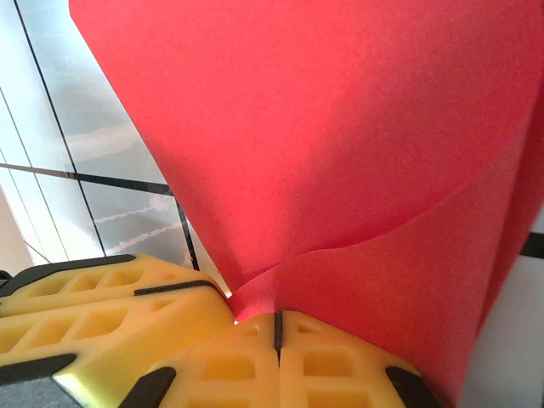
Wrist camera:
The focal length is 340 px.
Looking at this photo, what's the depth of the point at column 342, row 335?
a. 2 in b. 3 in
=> b.
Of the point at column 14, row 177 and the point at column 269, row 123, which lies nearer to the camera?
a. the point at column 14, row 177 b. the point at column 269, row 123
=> b.
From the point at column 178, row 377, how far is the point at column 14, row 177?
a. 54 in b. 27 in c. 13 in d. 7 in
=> c.
